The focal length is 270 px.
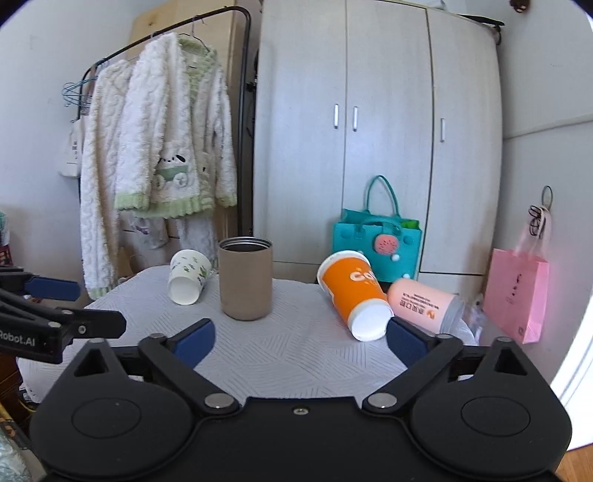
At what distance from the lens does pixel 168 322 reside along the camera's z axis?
355 mm

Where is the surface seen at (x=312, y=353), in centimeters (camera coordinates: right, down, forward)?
(1.5, 11.3, 31.8)

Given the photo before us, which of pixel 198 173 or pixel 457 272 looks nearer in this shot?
pixel 198 173

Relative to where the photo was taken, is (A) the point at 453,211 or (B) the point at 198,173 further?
(A) the point at 453,211

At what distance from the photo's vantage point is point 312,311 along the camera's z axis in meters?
0.42

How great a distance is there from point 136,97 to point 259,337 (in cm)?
74.7

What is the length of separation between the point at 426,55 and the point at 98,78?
1.27 meters

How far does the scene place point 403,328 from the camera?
11.3cm

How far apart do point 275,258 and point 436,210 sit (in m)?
0.70

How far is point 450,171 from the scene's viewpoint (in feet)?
3.13

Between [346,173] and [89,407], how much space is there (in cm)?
106.2

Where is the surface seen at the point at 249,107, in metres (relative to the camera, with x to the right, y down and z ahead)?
(-0.257, -0.777, 1.247)

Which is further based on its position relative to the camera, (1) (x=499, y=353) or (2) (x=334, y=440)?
(1) (x=499, y=353)

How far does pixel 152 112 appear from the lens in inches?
24.90

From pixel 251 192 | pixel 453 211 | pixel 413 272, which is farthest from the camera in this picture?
pixel 251 192

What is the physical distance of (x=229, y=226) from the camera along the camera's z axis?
1294 millimetres

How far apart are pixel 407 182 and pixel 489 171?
39.6cm

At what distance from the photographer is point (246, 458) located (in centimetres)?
3.9

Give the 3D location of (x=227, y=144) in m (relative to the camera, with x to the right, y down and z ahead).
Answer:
(-0.276, -0.440, 0.977)

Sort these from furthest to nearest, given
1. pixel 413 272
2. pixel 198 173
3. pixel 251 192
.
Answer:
pixel 251 192, pixel 413 272, pixel 198 173

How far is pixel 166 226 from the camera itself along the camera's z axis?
1.34 meters

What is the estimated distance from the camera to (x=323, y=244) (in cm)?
111.1

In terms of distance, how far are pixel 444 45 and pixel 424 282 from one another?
3.468 ft
